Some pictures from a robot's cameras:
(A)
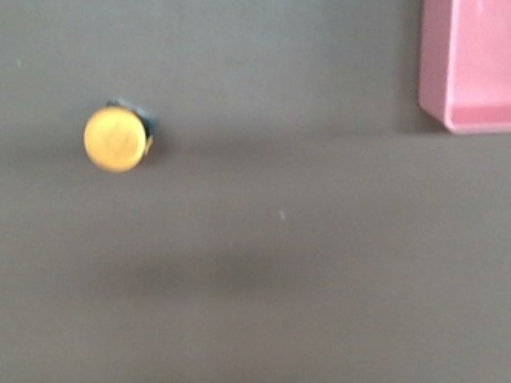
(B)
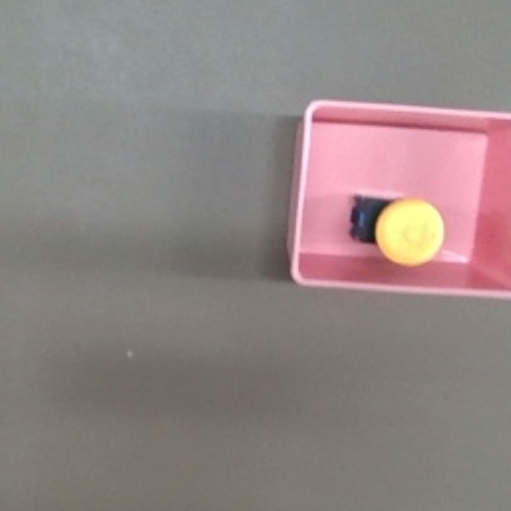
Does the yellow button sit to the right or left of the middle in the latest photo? Right
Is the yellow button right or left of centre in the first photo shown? Left
